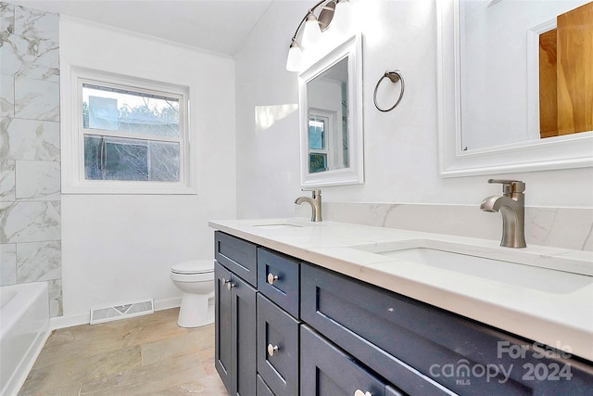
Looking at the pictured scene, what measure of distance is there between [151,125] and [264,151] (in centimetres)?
119

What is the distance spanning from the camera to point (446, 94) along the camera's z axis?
39.3 inches

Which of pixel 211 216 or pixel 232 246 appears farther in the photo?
pixel 211 216

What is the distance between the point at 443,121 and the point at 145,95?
264 centimetres

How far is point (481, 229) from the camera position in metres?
0.88

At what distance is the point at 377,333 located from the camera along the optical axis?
1.80 ft

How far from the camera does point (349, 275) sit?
1.97ft

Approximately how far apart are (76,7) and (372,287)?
9.51ft

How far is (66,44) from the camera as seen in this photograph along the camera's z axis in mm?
2287

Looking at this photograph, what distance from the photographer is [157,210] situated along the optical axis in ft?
8.62

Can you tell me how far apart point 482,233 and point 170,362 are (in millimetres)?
1839

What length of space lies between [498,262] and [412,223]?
36cm

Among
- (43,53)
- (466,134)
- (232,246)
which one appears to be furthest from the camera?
(43,53)

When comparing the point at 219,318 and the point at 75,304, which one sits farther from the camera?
the point at 75,304

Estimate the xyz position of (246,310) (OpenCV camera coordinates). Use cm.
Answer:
(-19, 44, 113)

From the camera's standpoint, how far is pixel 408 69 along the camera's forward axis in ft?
3.73

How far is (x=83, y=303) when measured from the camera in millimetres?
2354

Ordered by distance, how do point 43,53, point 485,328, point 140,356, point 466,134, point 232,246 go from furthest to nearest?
1. point 43,53
2. point 140,356
3. point 232,246
4. point 466,134
5. point 485,328

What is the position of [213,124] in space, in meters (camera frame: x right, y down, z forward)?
(-0.82, -0.72, 2.87)

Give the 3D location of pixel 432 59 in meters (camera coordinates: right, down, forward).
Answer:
(0.49, -0.49, 1.04)

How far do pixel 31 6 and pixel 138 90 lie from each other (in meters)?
0.84

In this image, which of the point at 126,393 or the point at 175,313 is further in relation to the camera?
the point at 175,313

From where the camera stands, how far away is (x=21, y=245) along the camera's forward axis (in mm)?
2145
